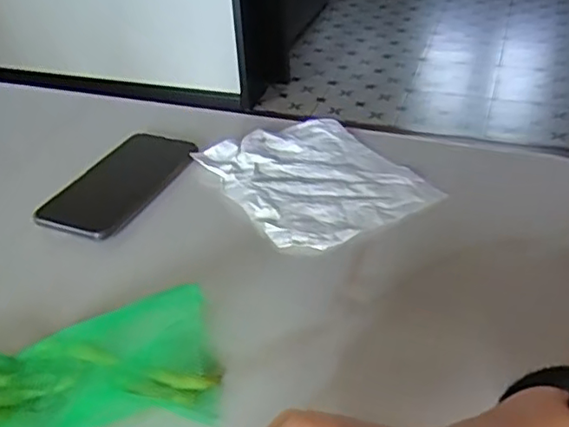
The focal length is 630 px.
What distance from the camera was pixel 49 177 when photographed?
0.776 meters

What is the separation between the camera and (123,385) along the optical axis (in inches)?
14.97

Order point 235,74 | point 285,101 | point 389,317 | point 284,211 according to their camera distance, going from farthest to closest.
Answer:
point 285,101
point 235,74
point 284,211
point 389,317

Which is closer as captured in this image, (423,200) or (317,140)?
(423,200)

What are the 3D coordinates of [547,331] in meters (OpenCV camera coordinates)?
(0.176, 0.079, 0.422)

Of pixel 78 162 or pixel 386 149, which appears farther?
pixel 78 162

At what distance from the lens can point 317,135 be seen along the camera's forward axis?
623 millimetres

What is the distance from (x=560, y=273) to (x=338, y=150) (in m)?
0.232

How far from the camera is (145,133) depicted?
648 millimetres

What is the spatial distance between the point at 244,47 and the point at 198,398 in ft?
6.839

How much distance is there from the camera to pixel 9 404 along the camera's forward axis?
36.8 centimetres

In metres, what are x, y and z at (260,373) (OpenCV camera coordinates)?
(-0.015, 0.101, 0.397)

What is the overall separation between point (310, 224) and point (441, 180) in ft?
0.434

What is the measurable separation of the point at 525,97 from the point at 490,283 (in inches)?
96.72

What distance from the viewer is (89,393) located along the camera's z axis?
0.375m

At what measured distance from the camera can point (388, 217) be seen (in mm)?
524

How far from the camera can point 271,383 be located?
0.391 meters

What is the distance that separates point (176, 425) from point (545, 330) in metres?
0.249

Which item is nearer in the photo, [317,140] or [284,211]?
[284,211]

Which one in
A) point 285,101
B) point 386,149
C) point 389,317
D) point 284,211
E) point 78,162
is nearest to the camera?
point 389,317

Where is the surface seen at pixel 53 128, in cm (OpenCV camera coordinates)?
(-28.0, -10.3, 75.6)

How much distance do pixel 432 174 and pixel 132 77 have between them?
2.428 meters

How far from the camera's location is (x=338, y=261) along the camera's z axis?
0.477 m
